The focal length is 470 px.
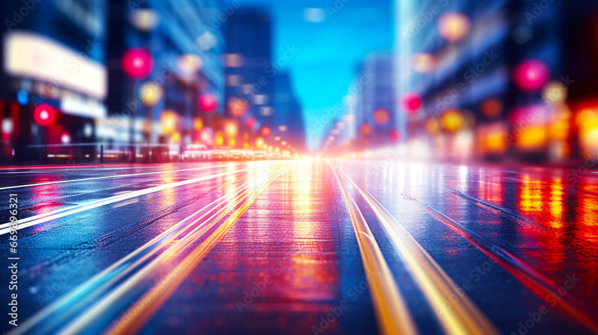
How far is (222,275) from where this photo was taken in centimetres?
456

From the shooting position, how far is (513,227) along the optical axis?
752 cm

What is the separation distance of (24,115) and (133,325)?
113 feet

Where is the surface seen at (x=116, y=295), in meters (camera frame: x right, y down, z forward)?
(-1.49, 1.05, 3.86)

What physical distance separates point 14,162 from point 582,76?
3711 cm

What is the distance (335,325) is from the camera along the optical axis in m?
3.30

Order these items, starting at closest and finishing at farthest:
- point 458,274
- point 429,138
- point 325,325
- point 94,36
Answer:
point 325,325 → point 458,274 → point 94,36 → point 429,138

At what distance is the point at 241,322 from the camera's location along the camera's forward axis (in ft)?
11.0

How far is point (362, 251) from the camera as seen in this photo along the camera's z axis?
5660 millimetres

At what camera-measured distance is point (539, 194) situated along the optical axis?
13.0 meters

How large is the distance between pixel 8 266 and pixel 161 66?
58.4m

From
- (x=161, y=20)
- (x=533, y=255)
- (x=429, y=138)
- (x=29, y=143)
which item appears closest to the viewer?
(x=533, y=255)

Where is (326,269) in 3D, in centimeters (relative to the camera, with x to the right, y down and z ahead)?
(28, 104, 480)

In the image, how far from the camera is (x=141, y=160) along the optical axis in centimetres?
3819

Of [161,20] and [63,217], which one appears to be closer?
[63,217]

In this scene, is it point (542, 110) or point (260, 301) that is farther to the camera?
point (542, 110)

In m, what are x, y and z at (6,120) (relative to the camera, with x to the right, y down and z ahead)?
(-19.48, -3.11, 31.56)

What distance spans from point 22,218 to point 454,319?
753 cm

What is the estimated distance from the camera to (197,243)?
6039 mm

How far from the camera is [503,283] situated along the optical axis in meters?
4.32

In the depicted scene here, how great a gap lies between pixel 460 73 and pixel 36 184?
55928mm

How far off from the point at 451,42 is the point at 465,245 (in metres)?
65.3

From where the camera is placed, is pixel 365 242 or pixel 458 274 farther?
pixel 365 242
